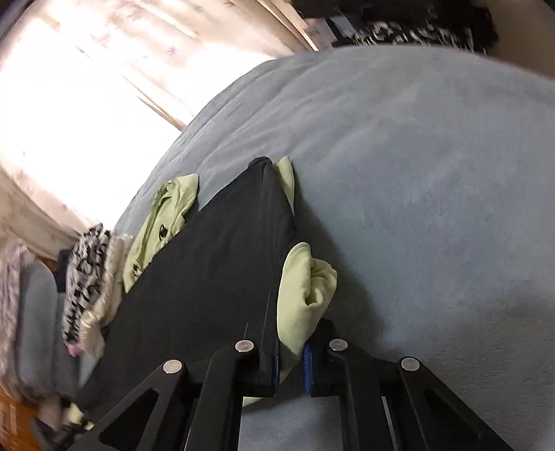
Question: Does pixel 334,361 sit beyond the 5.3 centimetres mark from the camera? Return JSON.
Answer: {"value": true}

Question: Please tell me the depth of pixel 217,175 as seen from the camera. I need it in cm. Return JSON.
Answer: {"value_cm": 48.1}

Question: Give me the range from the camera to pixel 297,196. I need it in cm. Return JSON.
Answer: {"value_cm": 29.7}

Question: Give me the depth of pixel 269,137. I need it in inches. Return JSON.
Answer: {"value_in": 17.4}

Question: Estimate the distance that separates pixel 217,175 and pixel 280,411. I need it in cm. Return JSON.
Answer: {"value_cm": 44.2}

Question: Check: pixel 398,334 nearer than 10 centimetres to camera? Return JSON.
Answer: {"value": false}

